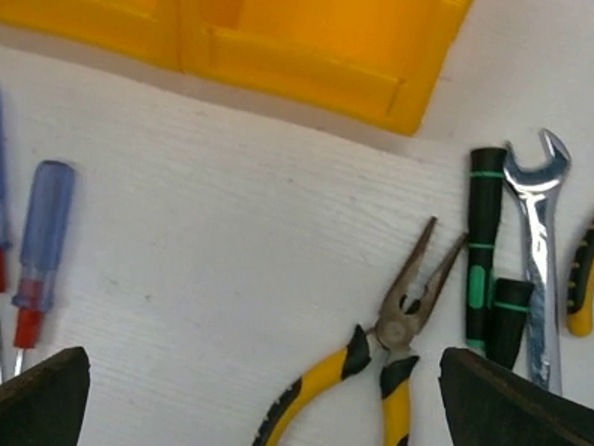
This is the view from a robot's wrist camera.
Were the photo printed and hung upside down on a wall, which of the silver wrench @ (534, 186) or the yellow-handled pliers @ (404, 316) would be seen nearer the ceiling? the yellow-handled pliers
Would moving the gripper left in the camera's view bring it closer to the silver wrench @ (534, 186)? no
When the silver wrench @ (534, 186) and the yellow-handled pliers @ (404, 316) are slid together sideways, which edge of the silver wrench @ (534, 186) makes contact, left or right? left
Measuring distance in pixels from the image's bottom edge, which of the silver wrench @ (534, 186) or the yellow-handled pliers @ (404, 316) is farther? the silver wrench
